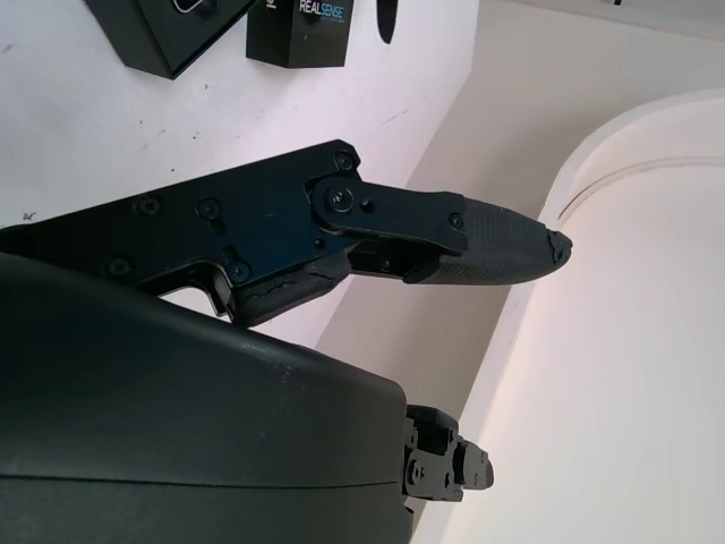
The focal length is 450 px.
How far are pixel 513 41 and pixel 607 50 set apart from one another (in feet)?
0.888

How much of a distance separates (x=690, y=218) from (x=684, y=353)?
0.334m

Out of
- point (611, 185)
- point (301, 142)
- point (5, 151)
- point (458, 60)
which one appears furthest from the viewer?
point (611, 185)

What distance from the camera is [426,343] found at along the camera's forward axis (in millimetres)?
948

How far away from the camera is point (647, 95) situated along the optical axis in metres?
1.195

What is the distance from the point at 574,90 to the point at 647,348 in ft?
2.528

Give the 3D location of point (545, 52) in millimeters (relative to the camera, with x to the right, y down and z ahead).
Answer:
(520, -662, 1324)

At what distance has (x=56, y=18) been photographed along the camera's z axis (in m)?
0.209

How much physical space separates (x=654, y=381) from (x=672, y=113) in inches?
22.07

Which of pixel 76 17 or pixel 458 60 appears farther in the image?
pixel 458 60

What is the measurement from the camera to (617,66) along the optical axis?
4.129ft

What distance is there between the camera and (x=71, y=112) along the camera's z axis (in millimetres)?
231

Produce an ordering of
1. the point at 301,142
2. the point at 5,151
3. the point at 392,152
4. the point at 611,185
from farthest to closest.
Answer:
the point at 611,185, the point at 392,152, the point at 301,142, the point at 5,151

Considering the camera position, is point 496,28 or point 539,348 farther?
point 496,28

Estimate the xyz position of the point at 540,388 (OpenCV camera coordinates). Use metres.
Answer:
(0.317, 0.215, 0.832)

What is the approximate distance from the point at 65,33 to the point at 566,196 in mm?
829

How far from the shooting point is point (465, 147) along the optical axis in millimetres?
1193

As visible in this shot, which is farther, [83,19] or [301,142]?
[301,142]

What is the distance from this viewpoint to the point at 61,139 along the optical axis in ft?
0.758

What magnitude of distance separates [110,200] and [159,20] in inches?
4.38

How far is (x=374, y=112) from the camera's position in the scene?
57.8cm

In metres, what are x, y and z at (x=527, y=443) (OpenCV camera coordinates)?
(0.276, 0.302, 0.787)

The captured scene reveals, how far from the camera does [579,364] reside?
843 mm
